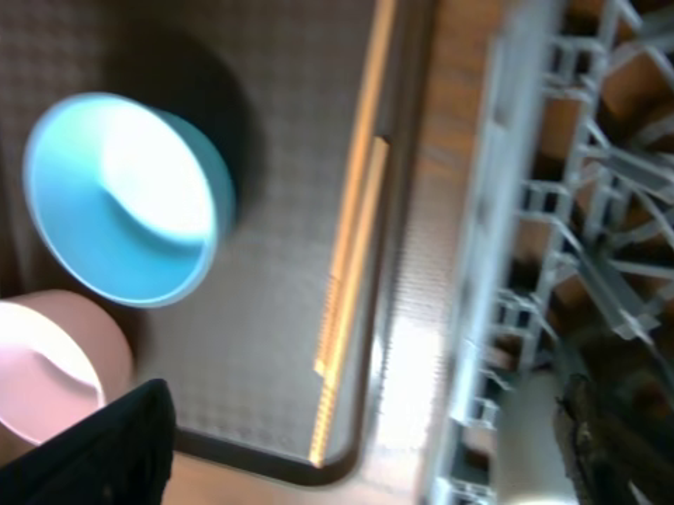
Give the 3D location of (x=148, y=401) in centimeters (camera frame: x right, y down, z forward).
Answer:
(-3.5, 2.8, 8.7)

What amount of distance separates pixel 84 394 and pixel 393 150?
0.320m

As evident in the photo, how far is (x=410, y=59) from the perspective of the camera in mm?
236

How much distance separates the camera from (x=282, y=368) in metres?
0.324

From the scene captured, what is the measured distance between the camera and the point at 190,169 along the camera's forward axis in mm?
292

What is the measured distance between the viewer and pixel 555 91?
21.2 cm

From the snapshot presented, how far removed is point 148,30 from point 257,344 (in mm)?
210

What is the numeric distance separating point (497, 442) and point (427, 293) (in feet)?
0.297

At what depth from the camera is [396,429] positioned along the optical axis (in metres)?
0.317

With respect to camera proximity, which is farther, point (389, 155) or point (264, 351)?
point (264, 351)

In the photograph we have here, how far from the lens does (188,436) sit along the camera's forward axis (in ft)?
1.217

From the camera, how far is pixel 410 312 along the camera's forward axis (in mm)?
284

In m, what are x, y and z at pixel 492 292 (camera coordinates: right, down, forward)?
(0.056, 0.014, 0.162)

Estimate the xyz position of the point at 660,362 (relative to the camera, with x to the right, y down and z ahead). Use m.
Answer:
(0.171, 0.058, 0.231)

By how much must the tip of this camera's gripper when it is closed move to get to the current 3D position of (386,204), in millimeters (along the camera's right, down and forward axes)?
(25, -62, 169)

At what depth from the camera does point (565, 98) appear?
0.218 meters

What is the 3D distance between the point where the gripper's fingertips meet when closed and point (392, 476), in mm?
272

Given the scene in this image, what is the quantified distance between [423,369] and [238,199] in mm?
162

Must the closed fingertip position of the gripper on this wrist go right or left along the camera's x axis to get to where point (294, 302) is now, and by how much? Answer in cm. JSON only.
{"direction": "left", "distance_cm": 3.2}

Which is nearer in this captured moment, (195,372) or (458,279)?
(458,279)

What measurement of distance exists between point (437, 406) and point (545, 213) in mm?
147

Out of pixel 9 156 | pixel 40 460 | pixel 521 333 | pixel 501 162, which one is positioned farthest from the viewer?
pixel 9 156

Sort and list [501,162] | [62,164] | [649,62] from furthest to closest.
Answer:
[62,164] > [649,62] > [501,162]

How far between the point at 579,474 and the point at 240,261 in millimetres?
248

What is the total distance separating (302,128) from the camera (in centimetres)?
26.5

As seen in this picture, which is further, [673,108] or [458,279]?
[458,279]

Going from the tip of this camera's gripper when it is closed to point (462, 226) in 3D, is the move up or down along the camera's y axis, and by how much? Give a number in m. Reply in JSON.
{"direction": "up", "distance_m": 0.049}
